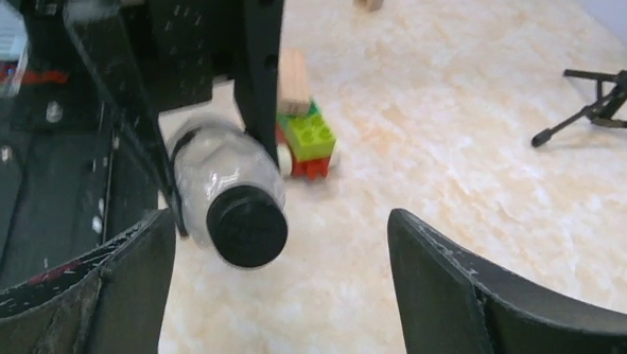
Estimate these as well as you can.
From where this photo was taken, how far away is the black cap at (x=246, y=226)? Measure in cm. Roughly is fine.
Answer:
around 17 cm
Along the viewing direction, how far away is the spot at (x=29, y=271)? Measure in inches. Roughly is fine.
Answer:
around 12 in
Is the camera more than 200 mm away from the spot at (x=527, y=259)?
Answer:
yep
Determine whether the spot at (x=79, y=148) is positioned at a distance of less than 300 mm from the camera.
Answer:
nope
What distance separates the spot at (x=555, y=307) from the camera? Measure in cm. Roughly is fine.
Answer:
around 8 cm
